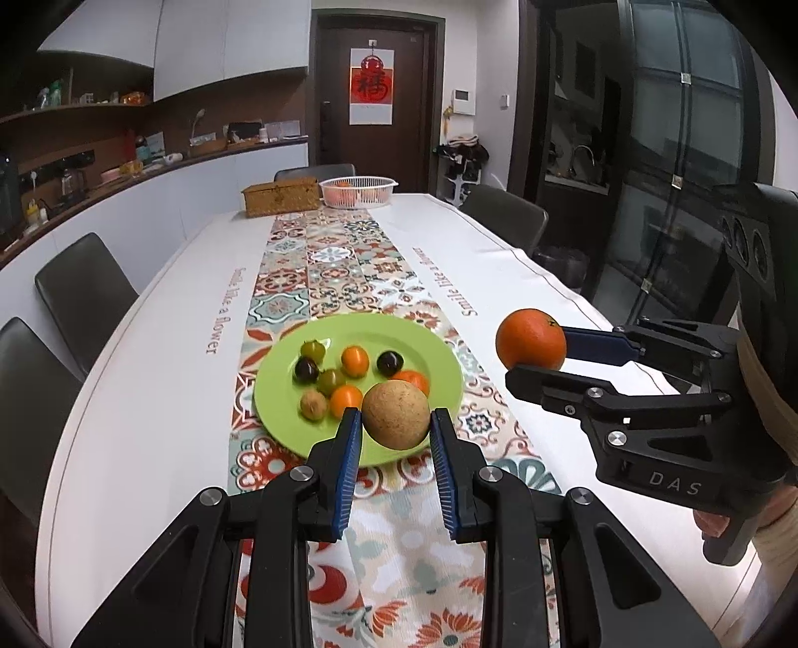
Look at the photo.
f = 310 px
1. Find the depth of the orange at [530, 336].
Roughly 13.9 centimeters
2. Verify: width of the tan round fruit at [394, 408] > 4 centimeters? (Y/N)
N
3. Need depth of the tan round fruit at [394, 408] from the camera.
Roughly 11.1 centimeters
